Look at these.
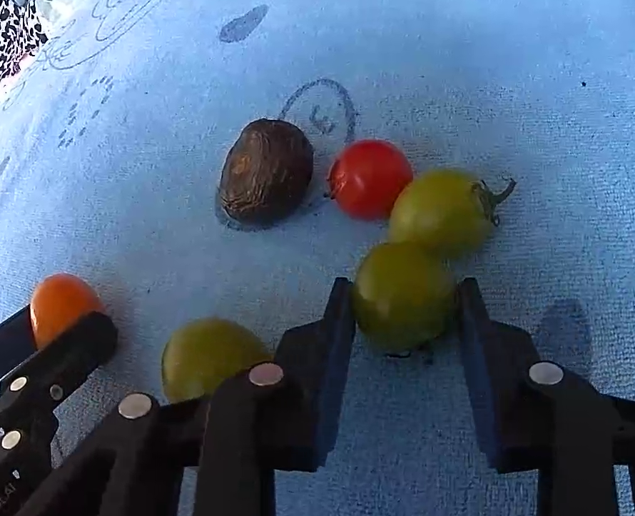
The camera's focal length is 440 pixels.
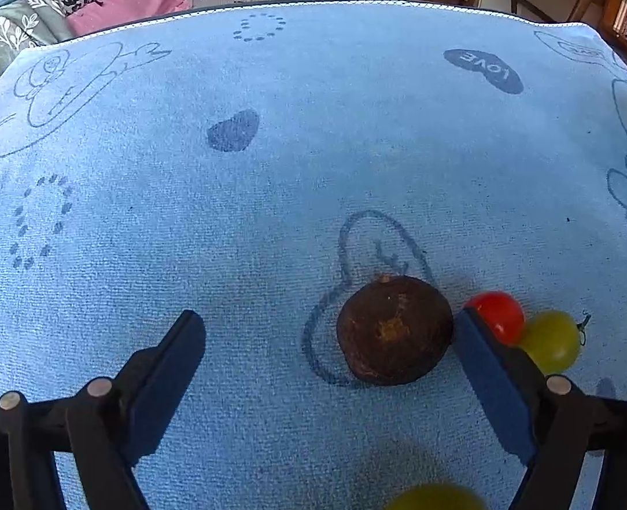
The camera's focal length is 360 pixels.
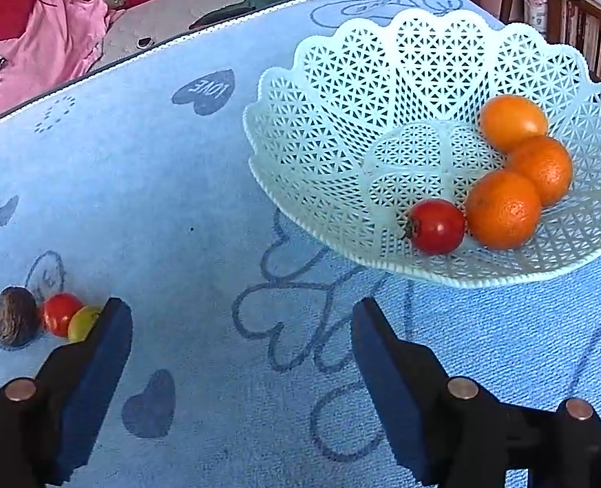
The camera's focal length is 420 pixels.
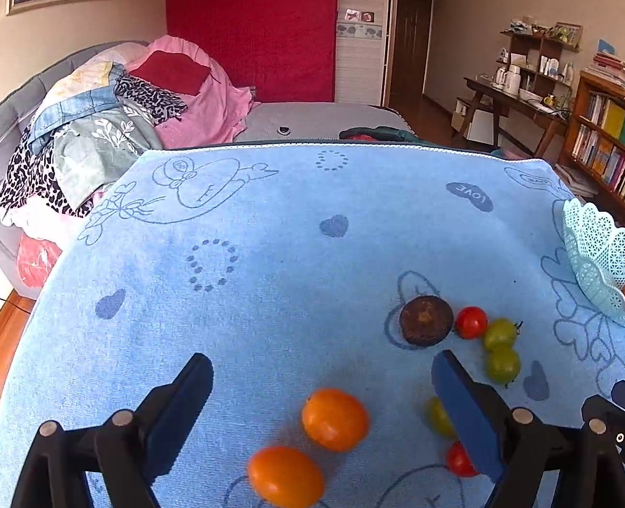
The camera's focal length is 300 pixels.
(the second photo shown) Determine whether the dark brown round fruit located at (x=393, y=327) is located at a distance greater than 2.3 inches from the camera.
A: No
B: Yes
B
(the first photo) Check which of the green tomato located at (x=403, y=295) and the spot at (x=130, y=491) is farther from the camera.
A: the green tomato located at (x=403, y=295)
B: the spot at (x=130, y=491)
A
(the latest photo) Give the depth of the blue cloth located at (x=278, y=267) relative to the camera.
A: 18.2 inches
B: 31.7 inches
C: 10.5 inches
C
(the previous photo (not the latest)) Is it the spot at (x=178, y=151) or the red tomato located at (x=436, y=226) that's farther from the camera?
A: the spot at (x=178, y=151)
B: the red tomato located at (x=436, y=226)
A
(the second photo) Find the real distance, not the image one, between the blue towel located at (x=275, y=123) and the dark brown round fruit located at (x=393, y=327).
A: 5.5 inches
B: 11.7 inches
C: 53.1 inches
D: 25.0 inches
A
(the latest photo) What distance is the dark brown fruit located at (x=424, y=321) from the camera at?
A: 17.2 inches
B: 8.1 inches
B
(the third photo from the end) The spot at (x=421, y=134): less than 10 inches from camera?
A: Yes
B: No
A
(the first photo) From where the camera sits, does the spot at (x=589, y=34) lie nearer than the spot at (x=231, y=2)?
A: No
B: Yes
B
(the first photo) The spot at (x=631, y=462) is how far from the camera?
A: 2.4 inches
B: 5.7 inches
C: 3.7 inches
A
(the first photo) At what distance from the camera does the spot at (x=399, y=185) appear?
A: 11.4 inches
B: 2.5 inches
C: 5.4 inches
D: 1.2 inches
C
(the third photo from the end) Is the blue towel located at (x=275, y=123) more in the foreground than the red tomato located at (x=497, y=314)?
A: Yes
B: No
B
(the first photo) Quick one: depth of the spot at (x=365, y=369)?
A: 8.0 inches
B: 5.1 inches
B
